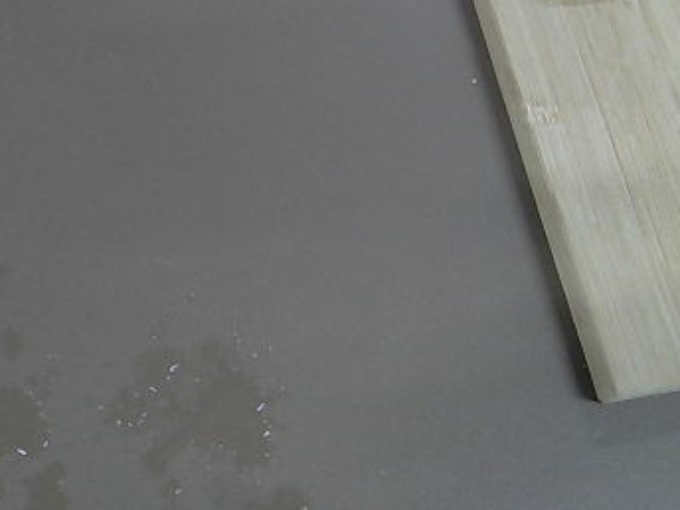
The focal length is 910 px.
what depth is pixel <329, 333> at 16.6 in
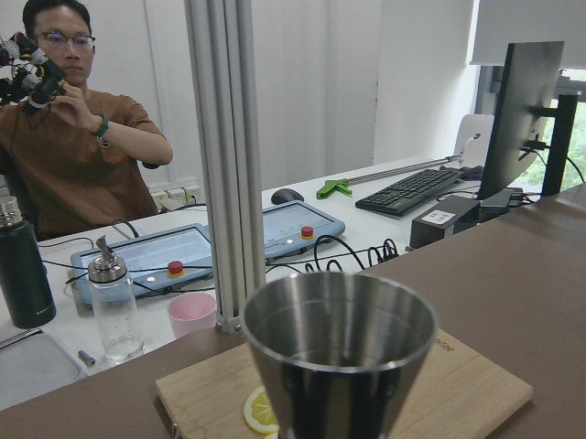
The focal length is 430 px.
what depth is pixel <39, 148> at 50.3 in
